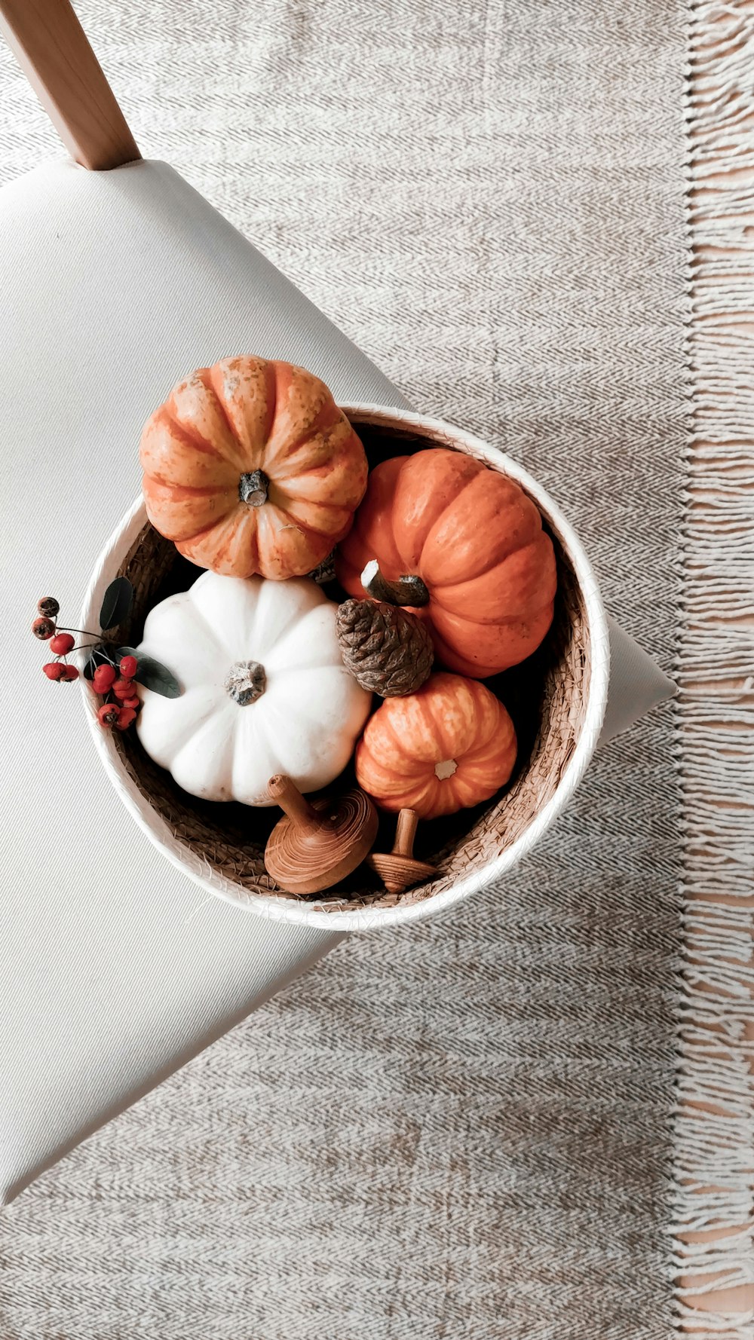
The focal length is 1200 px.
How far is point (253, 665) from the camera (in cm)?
57.7
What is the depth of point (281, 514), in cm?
54.8
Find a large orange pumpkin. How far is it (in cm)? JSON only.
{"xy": [456, 558], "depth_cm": 55.5}
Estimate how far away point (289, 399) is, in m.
0.526
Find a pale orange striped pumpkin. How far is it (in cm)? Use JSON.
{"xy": [251, 469], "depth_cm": 53.9}
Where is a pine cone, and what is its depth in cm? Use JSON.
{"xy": [384, 647], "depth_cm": 53.3}
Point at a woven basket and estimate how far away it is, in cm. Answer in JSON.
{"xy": [455, 840], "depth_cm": 61.1}
